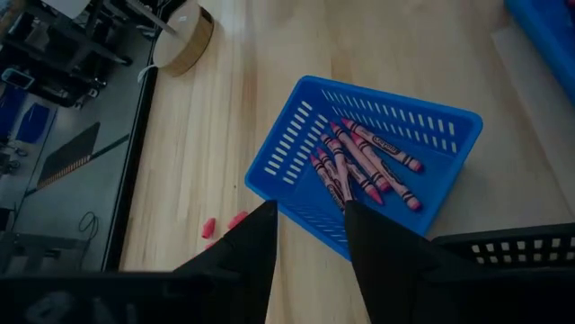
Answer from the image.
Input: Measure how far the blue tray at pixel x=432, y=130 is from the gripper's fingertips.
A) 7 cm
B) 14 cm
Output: B
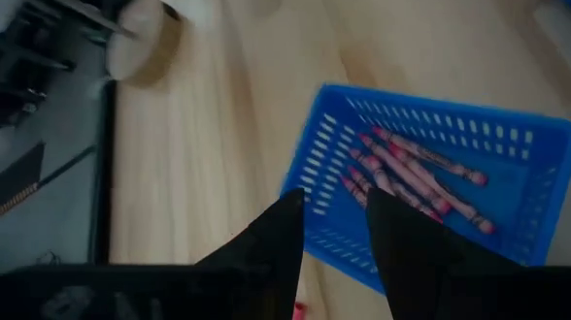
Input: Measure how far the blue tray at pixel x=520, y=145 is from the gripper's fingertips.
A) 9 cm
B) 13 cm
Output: B
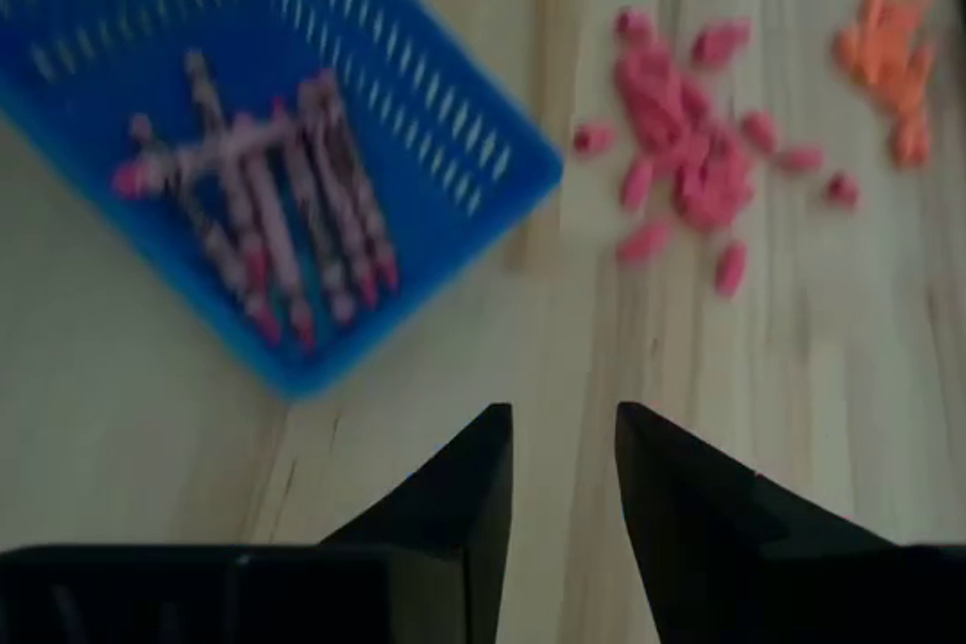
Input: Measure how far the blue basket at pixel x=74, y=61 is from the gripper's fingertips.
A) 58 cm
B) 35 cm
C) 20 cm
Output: C
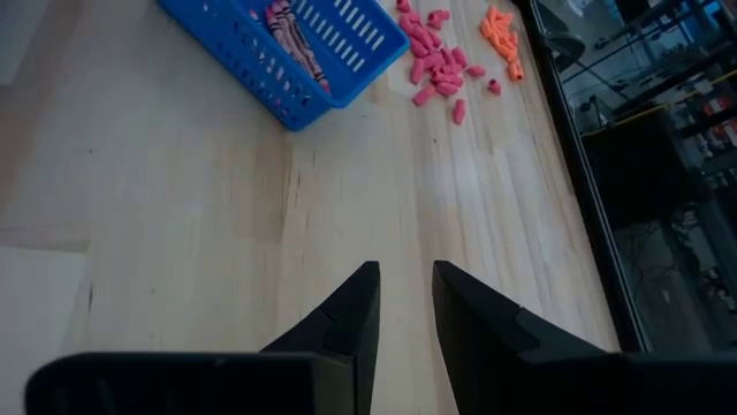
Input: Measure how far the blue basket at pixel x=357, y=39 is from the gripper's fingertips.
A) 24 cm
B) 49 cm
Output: A
